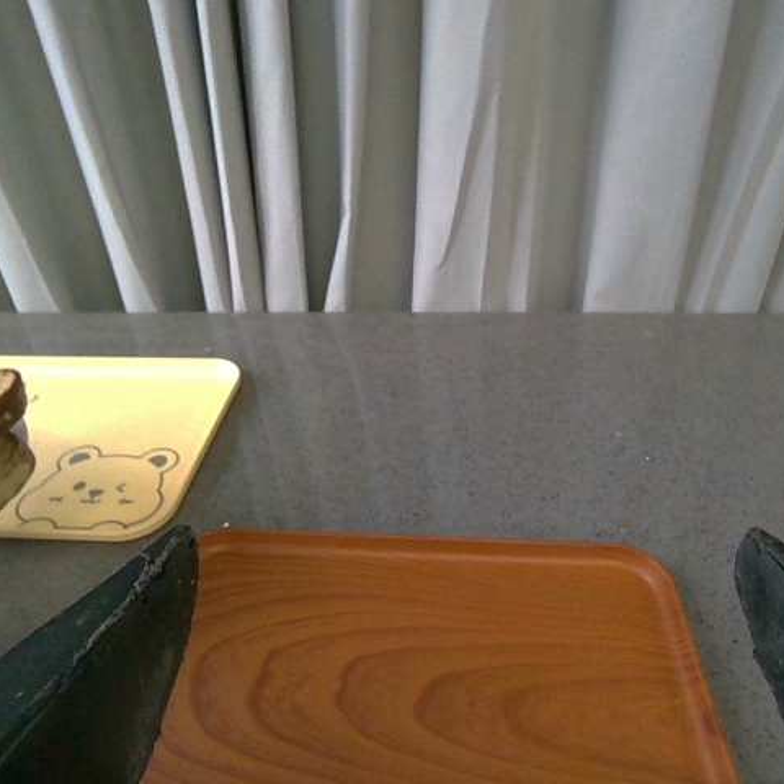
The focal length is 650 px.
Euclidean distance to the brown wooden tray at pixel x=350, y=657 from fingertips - 28cm
